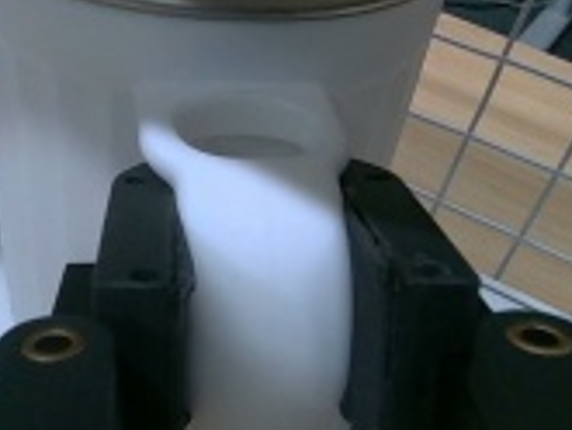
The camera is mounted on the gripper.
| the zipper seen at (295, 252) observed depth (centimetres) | not visible |
